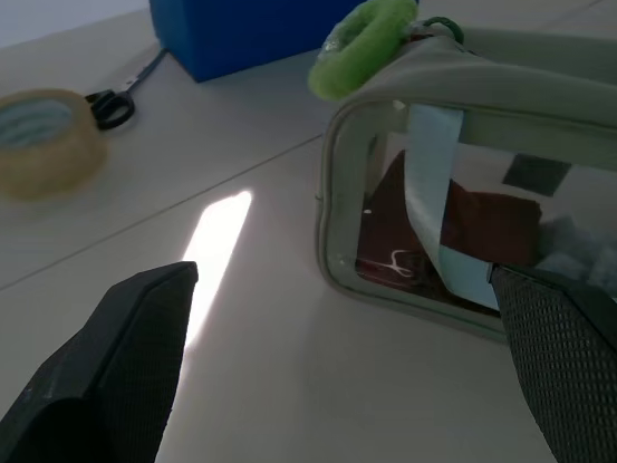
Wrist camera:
Depth comparison between pixel (540, 329) and pixel (181, 67): which is farther?
=> Pixel (181, 67)
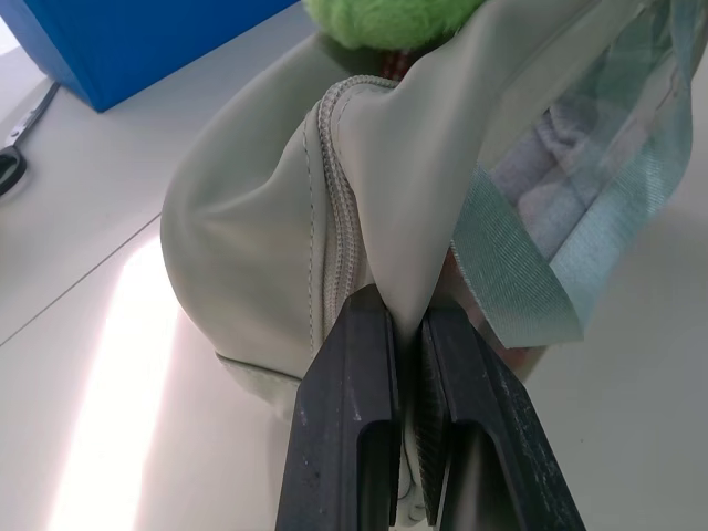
Depth comparison between pixel (85, 124) and pixel (356, 37): which is farther?
=> Pixel (85, 124)
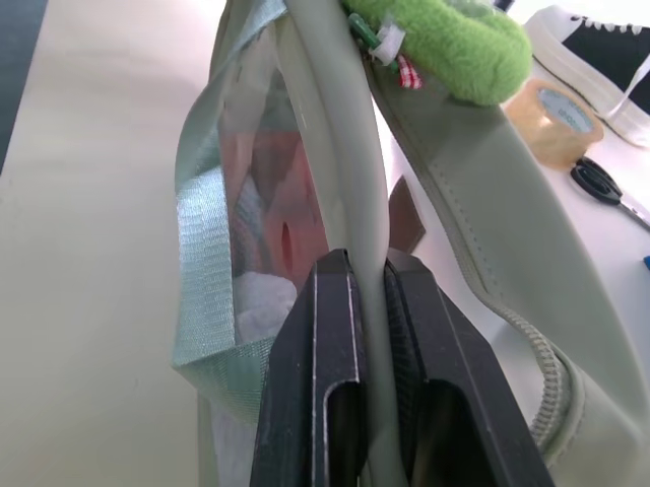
Depth comparison between pixel (500, 71) and pixel (581, 412): which is farther?
=> Pixel (500, 71)
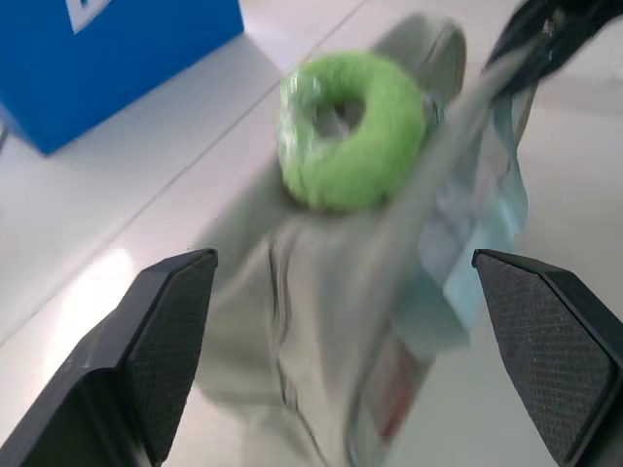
Depth comparison between pixel (127, 92) and pixel (564, 413): which is farther?
=> Pixel (127, 92)
